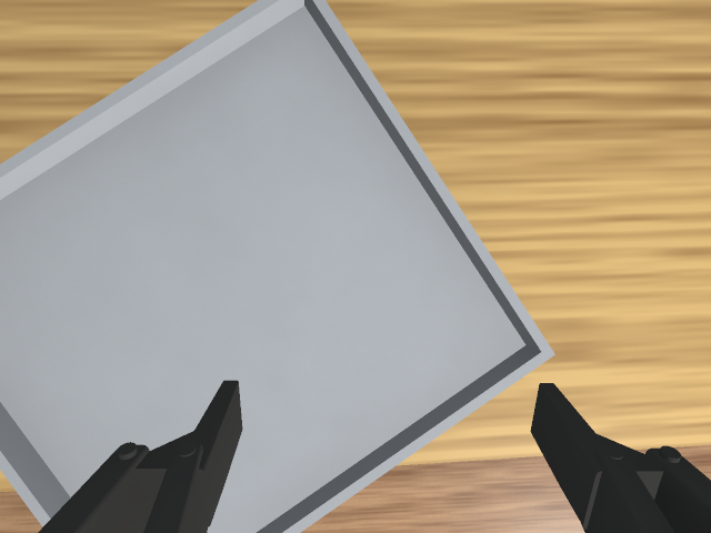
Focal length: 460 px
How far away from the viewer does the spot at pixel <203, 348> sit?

I'd estimate 20 centimetres.

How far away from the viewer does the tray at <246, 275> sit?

I'd estimate 20 centimetres.

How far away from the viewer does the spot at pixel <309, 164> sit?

I'd estimate 20 centimetres.

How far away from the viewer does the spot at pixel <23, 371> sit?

I'd estimate 19 centimetres.

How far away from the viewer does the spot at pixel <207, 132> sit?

I'd estimate 19 centimetres.

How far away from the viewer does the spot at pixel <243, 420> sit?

I'd estimate 20 centimetres.

